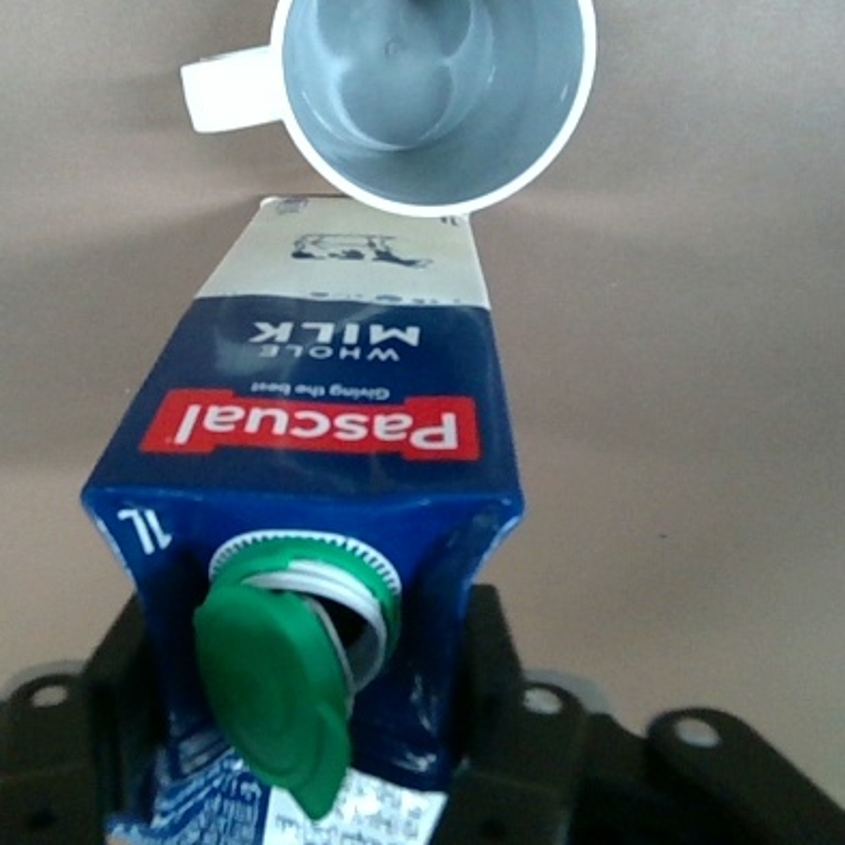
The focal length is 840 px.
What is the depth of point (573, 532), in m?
0.374
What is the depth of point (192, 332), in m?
0.173
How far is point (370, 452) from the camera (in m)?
0.136
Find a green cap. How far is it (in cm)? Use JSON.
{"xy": [280, 674], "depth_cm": 11.8}
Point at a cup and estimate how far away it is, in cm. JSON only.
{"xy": [428, 59], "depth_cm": 29.3}
